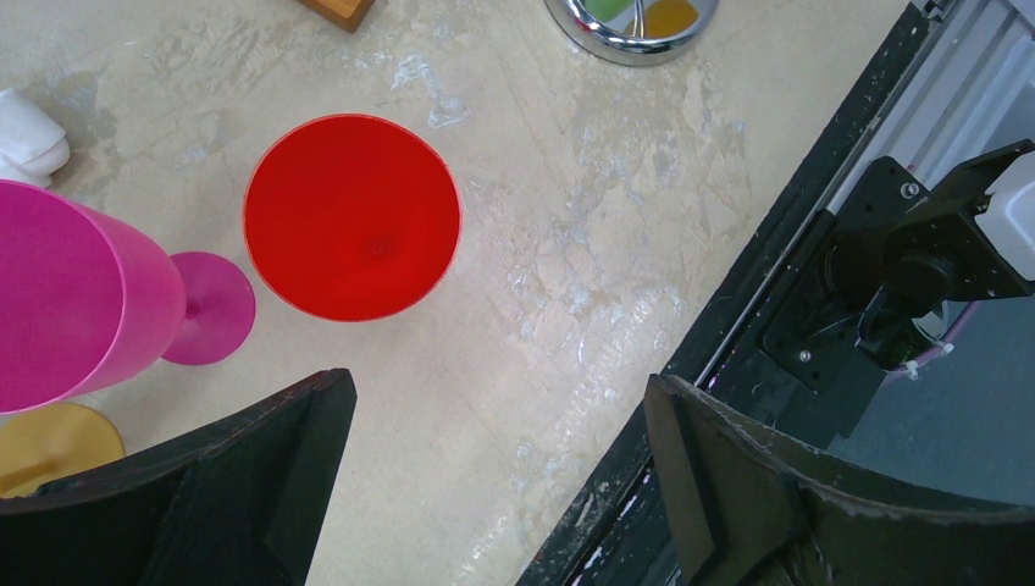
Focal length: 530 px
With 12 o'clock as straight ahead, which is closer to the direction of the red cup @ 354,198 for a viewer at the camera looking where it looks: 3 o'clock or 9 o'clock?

9 o'clock

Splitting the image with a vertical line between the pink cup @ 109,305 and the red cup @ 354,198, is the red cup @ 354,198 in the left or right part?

right

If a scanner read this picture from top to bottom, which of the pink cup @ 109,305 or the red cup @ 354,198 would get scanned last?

the pink cup

